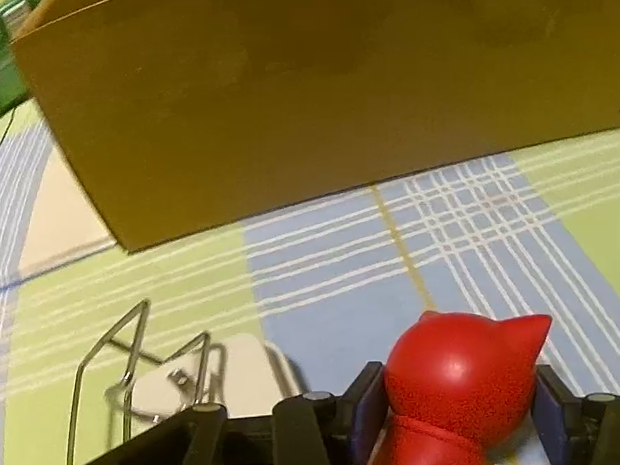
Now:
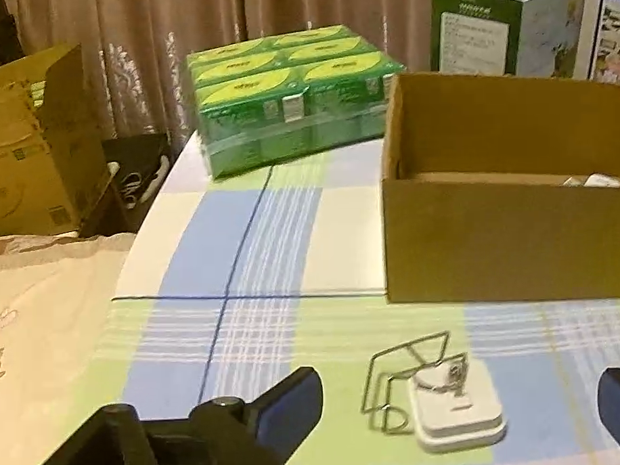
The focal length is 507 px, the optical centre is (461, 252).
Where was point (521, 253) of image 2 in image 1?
[303, 102]
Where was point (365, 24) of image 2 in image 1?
out of view
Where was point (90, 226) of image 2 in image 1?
out of view
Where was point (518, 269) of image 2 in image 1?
[309, 134]
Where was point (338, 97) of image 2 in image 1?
out of view
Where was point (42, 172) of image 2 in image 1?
out of view
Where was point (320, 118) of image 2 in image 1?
hidden
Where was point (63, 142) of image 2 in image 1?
out of view
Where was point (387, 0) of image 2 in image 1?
out of view
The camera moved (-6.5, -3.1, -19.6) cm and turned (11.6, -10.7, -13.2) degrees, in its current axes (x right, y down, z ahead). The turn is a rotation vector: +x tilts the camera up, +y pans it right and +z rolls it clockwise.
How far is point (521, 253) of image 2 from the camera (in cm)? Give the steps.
Match in image 1: (303, 102)
Lens distortion: too large to triangulate
Estimated depth ~ 41.2 cm
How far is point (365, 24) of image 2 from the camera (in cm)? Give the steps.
Match in image 1: out of view, so can't triangulate
Estimated depth ~ 145.0 cm
